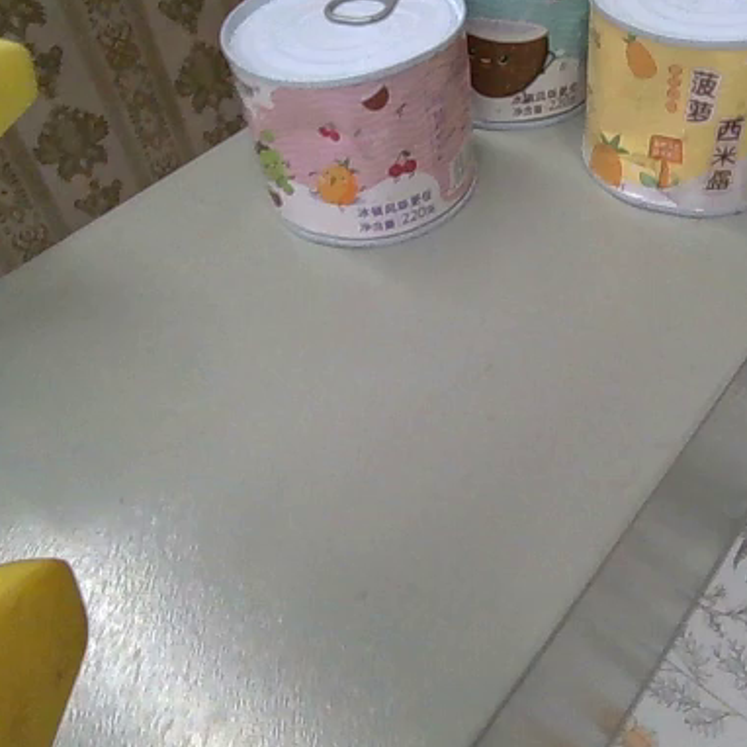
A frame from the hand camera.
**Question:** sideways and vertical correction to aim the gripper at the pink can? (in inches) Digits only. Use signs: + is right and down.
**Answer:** -1.1, -1.3

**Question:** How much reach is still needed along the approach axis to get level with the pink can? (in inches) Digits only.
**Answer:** 5.8

